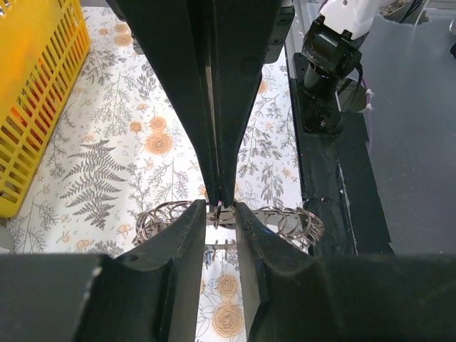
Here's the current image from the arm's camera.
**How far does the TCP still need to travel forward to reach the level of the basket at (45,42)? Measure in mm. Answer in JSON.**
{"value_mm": 333}

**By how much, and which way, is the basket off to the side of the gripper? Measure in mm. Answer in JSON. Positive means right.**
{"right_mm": -267}

